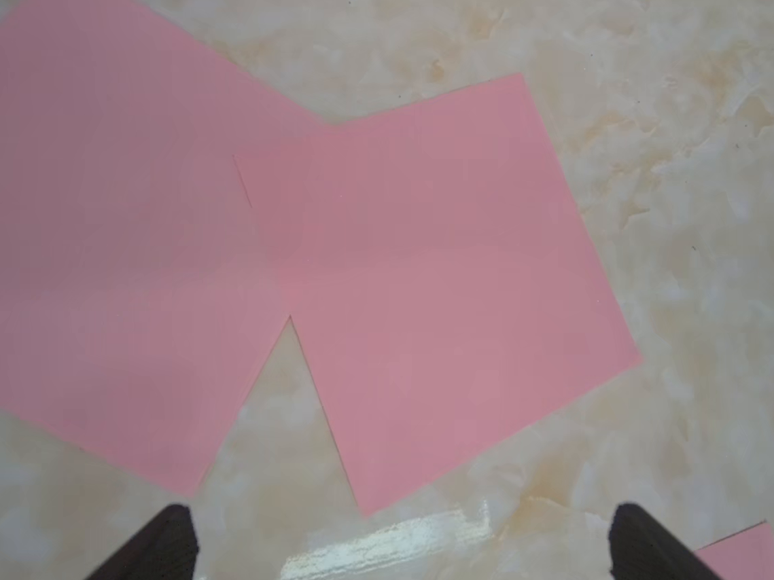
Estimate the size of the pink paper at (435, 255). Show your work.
Physical size ≈ 18.7 cm
Endpoints: (384, 112), (501, 439)
Size in pixels = √((501 - 384)² + (439 - 112)²) = 347 px
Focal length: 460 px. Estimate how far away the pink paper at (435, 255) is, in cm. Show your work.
Distance = focal length · physical size / size in pixels = 460 · 18.7 / 347 = 24.8 cm
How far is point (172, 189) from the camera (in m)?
0.231
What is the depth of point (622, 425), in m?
0.272
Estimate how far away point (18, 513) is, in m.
0.193
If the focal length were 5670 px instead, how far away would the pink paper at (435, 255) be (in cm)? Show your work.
Distance = focal length · physical size / size in pixels = 5670 · 18.7 / 347 = 305.6 cm
